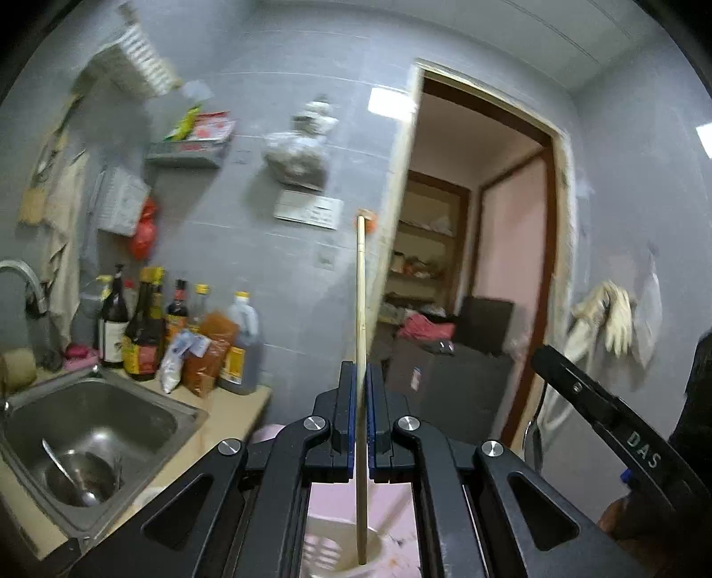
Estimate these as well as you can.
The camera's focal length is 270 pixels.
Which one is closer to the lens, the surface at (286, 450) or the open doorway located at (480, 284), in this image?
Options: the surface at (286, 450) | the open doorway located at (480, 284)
the surface at (286, 450)
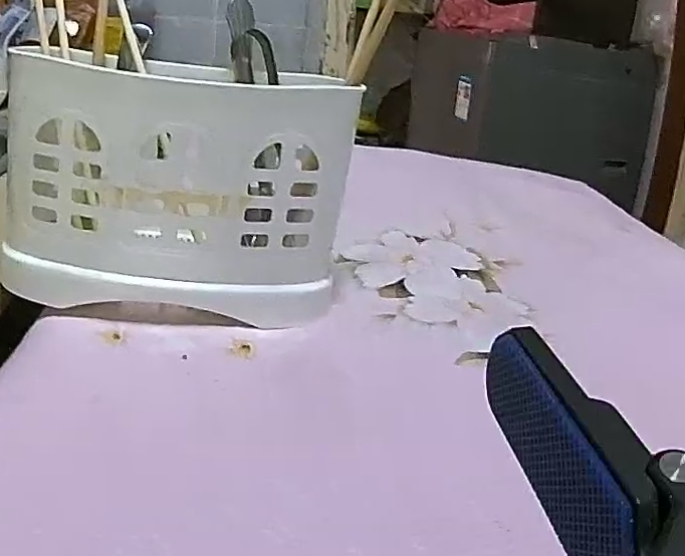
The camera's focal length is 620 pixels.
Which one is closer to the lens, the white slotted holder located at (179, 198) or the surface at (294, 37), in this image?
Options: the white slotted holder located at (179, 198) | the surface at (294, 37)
the white slotted holder located at (179, 198)
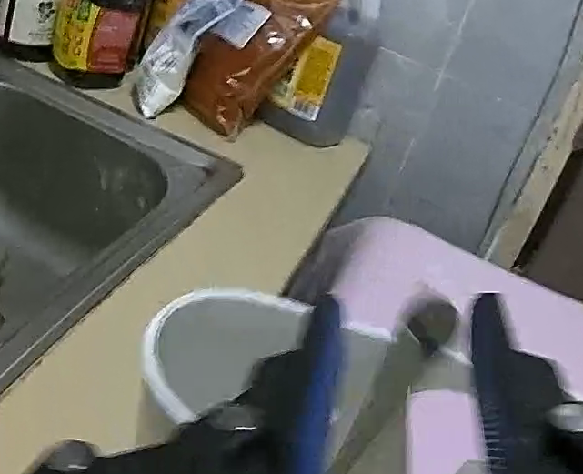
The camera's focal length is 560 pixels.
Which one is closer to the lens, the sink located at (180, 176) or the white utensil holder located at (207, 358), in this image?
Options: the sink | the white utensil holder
the white utensil holder
